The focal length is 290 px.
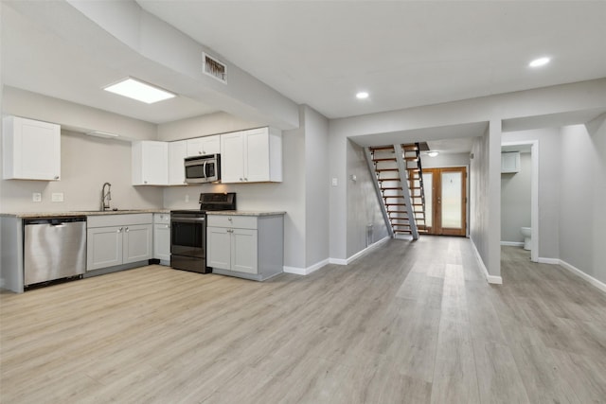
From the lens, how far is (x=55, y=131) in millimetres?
3883

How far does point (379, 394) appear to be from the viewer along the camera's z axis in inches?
65.6

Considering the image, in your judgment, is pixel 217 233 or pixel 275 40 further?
pixel 217 233

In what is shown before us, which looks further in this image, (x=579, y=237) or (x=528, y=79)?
(x=579, y=237)

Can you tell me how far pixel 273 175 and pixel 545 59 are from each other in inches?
130

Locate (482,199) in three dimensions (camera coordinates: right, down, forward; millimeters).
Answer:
(2848, -45, 4566)

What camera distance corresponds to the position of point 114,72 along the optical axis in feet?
10.3

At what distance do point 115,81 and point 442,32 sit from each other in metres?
3.34

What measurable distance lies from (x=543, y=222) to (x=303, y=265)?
4165mm

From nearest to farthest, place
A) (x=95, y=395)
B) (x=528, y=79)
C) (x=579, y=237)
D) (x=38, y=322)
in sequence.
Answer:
(x=95, y=395) → (x=38, y=322) → (x=528, y=79) → (x=579, y=237)

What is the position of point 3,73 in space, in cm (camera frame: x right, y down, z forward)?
(-342, -147, 328)

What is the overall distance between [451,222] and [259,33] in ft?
25.9

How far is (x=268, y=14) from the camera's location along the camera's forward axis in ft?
7.30

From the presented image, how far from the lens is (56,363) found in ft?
6.37

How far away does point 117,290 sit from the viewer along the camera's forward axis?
338 centimetres

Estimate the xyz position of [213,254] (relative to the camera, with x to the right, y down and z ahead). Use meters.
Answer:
(-1.27, 0.74, 4.08)

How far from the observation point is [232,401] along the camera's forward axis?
160 cm

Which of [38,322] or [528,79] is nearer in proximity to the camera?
[38,322]

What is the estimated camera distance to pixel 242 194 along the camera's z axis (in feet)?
15.4

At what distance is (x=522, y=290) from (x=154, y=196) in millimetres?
5913

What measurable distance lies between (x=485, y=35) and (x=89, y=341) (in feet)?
13.4

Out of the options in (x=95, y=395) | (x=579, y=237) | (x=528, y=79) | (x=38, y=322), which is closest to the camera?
(x=95, y=395)

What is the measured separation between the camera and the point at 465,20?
2.28 meters
